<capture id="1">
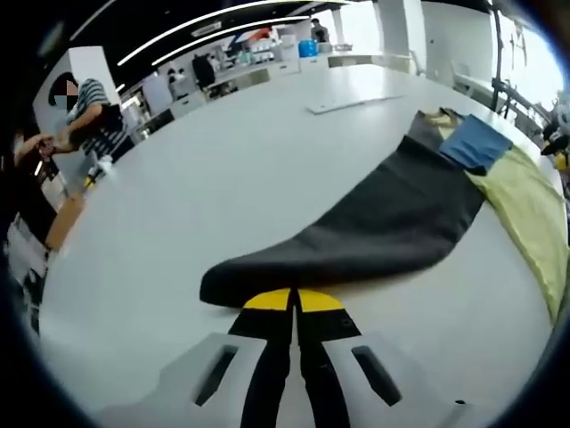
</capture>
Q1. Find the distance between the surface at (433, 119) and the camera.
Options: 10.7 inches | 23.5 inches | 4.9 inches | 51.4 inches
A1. 10.7 inches

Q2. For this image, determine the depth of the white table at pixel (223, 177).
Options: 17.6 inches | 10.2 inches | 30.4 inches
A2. 10.2 inches

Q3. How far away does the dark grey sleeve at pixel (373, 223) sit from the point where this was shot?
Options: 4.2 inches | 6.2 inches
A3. 6.2 inches

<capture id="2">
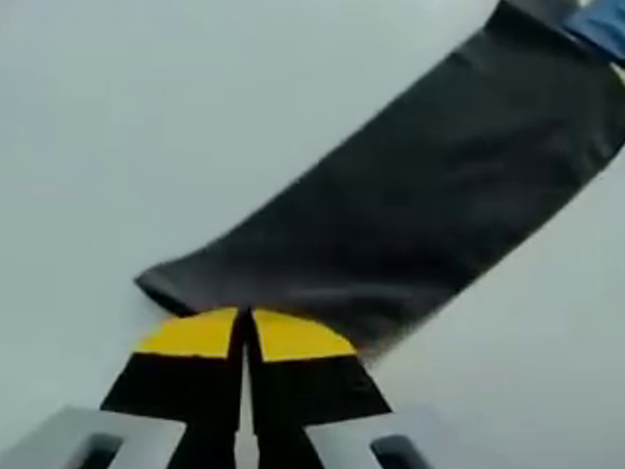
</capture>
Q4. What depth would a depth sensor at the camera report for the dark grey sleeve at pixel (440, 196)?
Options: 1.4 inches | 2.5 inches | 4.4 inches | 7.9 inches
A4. 7.9 inches

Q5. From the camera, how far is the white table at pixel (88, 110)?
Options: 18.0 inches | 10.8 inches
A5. 10.8 inches

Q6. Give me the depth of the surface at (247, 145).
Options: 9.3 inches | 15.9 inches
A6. 9.3 inches

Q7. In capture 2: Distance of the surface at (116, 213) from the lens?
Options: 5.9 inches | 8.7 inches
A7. 8.7 inches

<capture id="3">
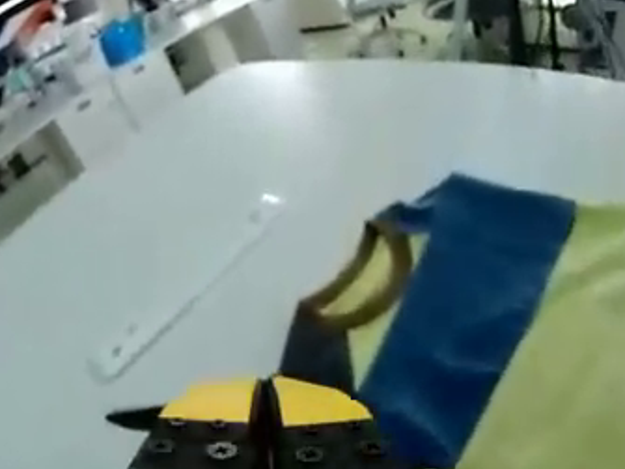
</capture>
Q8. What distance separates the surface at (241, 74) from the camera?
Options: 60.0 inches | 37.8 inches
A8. 37.8 inches

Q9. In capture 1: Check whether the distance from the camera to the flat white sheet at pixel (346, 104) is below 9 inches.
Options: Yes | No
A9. No

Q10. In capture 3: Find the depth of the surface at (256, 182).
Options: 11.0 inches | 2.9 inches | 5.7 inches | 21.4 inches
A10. 21.4 inches

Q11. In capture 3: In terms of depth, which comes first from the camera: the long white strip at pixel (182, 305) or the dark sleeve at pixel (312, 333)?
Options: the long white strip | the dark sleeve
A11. the dark sleeve

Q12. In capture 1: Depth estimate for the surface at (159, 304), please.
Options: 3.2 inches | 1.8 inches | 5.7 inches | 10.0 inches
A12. 5.7 inches

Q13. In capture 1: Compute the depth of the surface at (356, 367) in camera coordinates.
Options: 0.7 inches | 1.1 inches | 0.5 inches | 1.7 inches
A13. 1.7 inches

